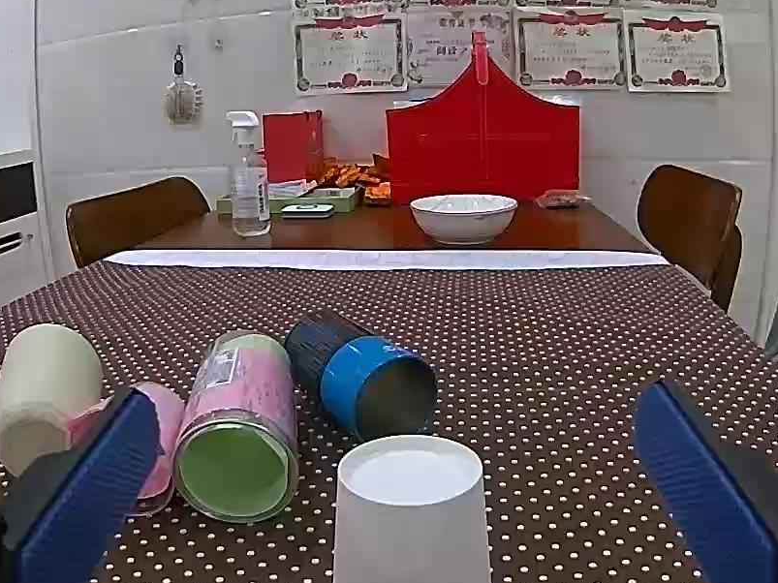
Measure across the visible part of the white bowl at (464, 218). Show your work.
Real size ~ 14.9 cm
Opposite edges: (415, 219), (512, 219)
Size in pixels = 512 - 415 = 97 px
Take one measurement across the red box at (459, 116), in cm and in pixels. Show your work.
Real size ~ 41.6 cm
Opposite edges: (385, 117), (579, 116)
Size in pixels = sqrt((579 - 385)**2 + (117 - 116)**2) = 194 px
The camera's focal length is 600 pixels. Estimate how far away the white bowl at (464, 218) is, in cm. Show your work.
Distance from the camera = focal length * real size / size in pixels = 600 * 14.9 / 97 = 92.2 cm
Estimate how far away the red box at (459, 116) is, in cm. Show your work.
Distance from the camera = focal length * real size / size in pixels = 600 * 41.6 / 194 = 128.7 cm
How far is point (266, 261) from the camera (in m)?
0.826
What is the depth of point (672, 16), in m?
1.338
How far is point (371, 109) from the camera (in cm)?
146.9
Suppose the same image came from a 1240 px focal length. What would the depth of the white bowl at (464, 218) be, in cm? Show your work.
Distance from the camera = focal length * real size / size in pixels = 1240 * 14.9 / 97 = 190.5 cm
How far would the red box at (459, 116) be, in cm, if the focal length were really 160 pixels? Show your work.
Distance from the camera = focal length * real size / size in pixels = 160 * 41.6 / 194 = 34.3 cm
